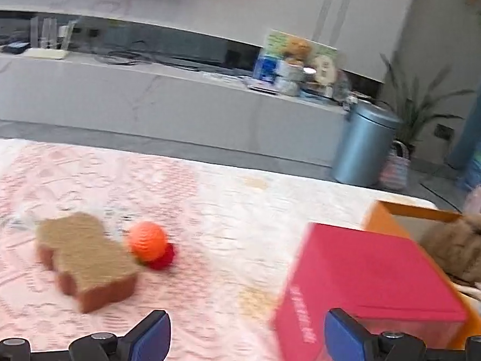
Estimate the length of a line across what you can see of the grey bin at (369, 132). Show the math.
Real size ≈ 23.0 cm
Edges: (342, 139), (388, 153)
Size in pixels = √((388 − 342)² + (153 − 139)²) = 48 px
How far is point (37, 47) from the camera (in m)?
1.58
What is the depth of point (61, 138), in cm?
158.1
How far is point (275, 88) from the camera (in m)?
1.90
